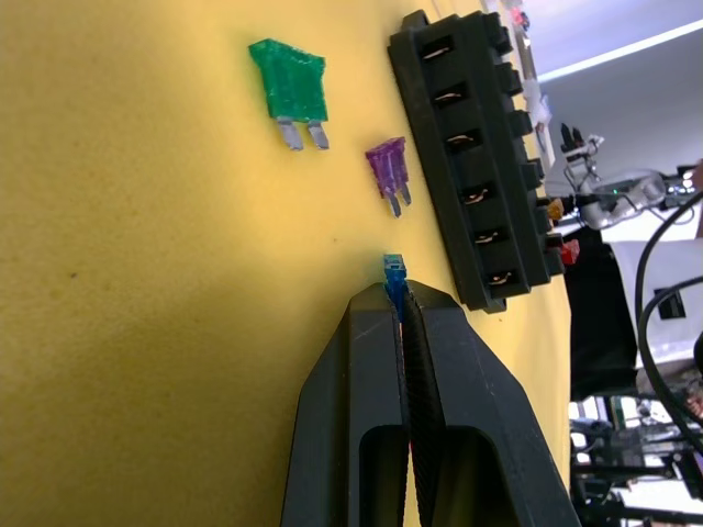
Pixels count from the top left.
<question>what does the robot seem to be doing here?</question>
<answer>it seems to be handling small blade fuses, likely to plug them into the black fuse block.</answer>
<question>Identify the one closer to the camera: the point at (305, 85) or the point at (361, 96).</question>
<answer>The point at (305, 85).</answer>
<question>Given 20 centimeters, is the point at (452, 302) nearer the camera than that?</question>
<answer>Yes.</answer>
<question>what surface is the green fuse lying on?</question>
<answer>the yellow tabletop</answer>
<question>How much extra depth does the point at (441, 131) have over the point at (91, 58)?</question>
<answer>8.9 centimeters.</answer>
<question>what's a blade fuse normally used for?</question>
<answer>it protects an electrical circuit by breaking it when too much current flows.</answer>
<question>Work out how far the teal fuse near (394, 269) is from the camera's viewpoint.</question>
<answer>10.7 centimeters.</answer>
